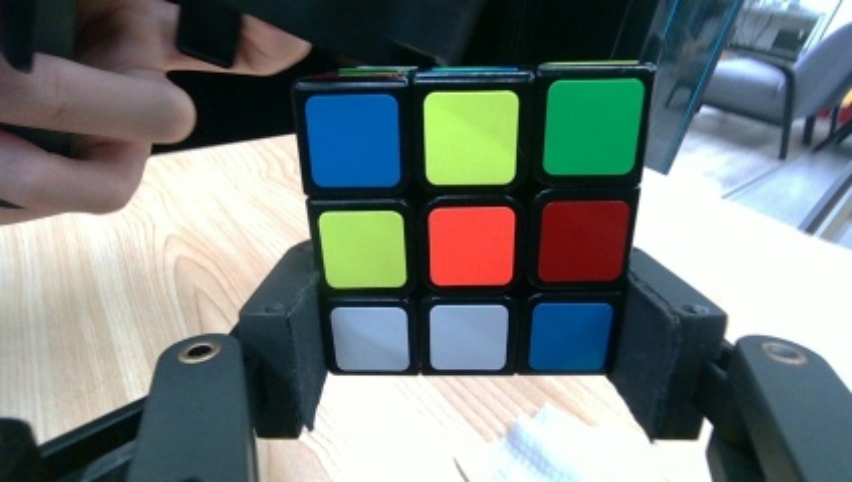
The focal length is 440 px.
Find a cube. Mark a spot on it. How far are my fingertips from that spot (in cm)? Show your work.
Where the fingertips would meet: pixel (459, 266), depth ≈ 11.2 cm
Cube: pixel (473, 229), depth ≈ 7.9 cm
Ahead = object depth − fingertip depth = 7.9 − 11.2 = -3.3 cm
Right of the fingertips ≈ 0.0 cm
Down from the fingertips ≈ -0.8 cm
Straight-line distance = √(ahead² + right² + down²) = √((-3.3)² + 0.0² + (-0.8)²) = 3.4 cm
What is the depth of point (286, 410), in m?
0.07
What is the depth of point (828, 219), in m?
1.31
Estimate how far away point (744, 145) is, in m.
2.75
